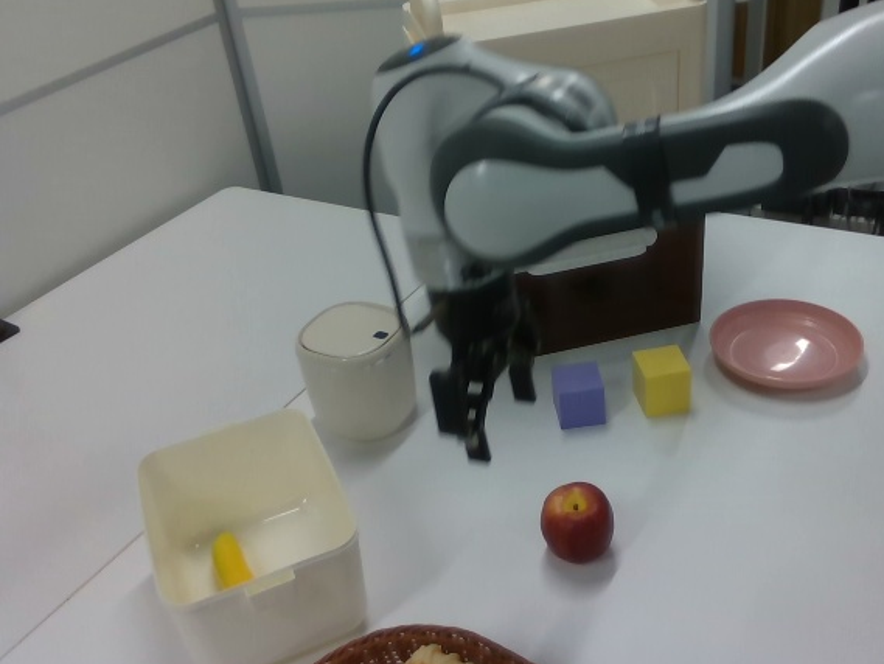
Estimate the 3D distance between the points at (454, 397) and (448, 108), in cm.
23.3
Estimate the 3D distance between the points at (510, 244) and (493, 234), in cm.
1.3
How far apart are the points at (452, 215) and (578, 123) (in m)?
0.112
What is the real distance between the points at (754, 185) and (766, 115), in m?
0.043
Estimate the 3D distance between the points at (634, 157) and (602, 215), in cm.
4.3
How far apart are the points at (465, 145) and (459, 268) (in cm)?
15.4
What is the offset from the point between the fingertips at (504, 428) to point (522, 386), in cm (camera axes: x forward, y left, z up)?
2.3, -1.8, 3.6
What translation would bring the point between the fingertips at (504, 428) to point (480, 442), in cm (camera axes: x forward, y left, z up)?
-4.9, 2.0, -0.6
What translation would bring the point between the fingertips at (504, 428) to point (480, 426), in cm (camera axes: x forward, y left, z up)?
-6.2, 2.0, 0.9
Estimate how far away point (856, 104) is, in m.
0.553
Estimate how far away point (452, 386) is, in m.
0.765
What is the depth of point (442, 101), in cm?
67.9
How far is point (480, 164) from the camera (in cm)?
59.1
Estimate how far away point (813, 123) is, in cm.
54.7
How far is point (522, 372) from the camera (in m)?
0.878
